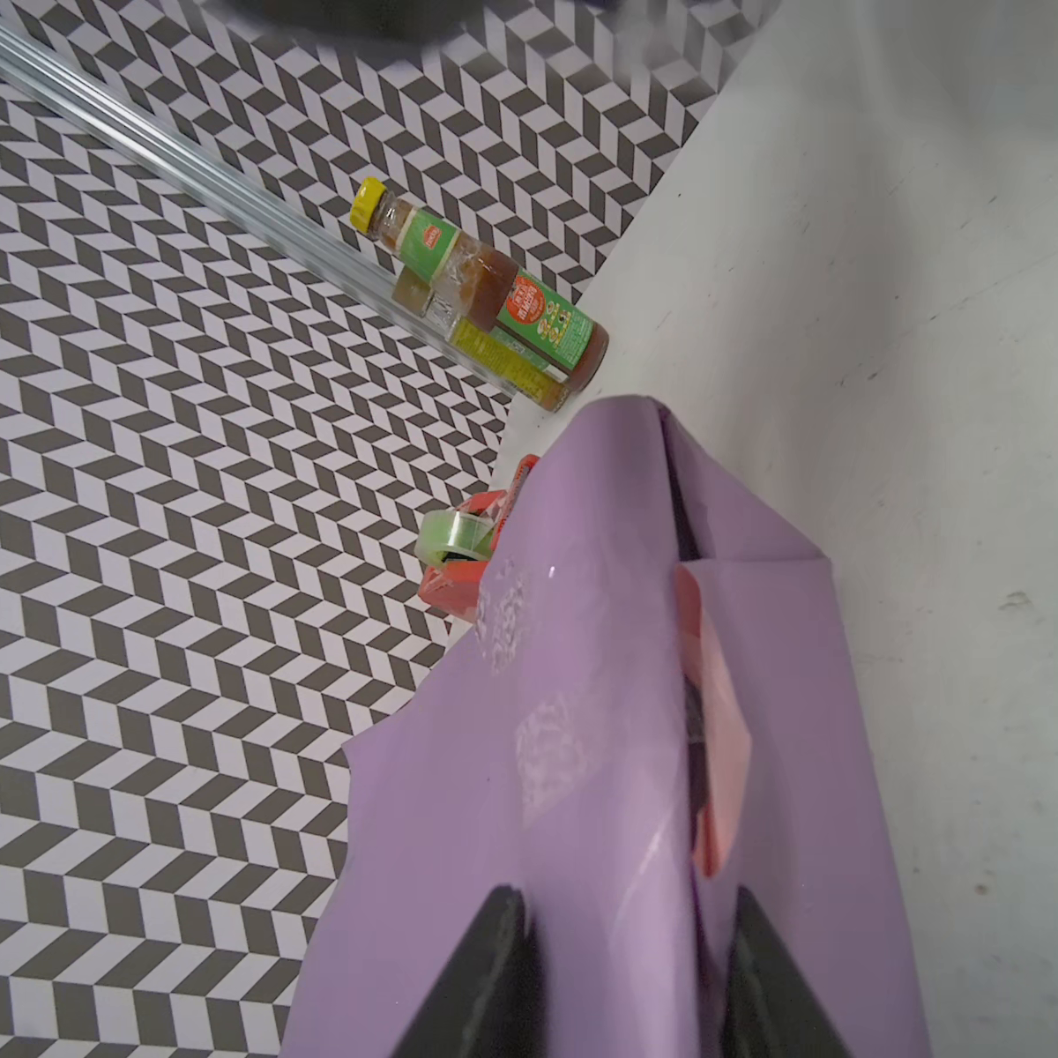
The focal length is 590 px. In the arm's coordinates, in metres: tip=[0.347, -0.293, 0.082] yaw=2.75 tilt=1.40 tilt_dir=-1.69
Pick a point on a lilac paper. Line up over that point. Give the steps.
Lilac paper: at (519, 780)
Going straight down, the gripper lands at: (596, 906)
Error right in the image ≈ -0.011 m
Error up in the image ≈ 0.021 m
Image right, in the arm's axes = (cos(yaw), sin(yaw)) = (cos(2.75), sin(2.75)) = (-0.924, 0.382)
Image up, in the arm's axes = (-sin(yaw), cos(yaw)) = (-0.382, -0.924)
Move = error right * image right + error up * image up = -0.011 * (-0.924, 0.382) + 0.021 * (-0.382, -0.924) = (0.002, -0.024) m
New position = tip + move = (0.347, -0.293) + (0.002, -0.024) = (0.349, -0.317) m
Length of the move = sqrt(0.002^2 + (-0.024)^2) = 0.024 m
Already lined up (within 0.02 m)? 0.024 >= 0.02, so no
